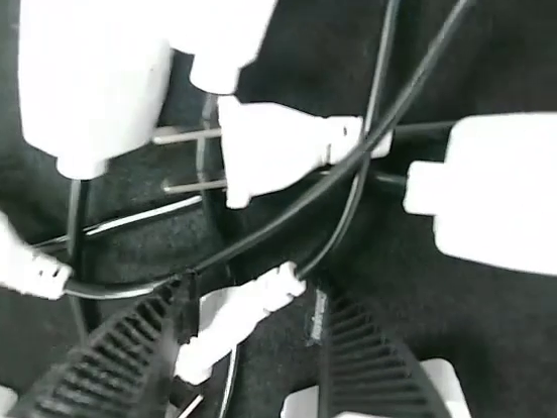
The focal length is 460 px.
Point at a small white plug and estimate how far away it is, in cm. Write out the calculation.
Location: (235, 315)
Edge pixels: (210, 292), (249, 335)
Span in pixels = sqrt((249 - 210)**2 + (335 - 292)**2) = 58 px
Real span ~ 1.6 cm
Depth = focal length * real span / span in pixels = 460 * 1.6 / 58 = 12.7 cm
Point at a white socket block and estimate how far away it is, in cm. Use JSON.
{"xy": [93, 81], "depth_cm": 9.4}
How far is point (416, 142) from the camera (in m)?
0.11
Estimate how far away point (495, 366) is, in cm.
12.4
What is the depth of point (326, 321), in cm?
10.8
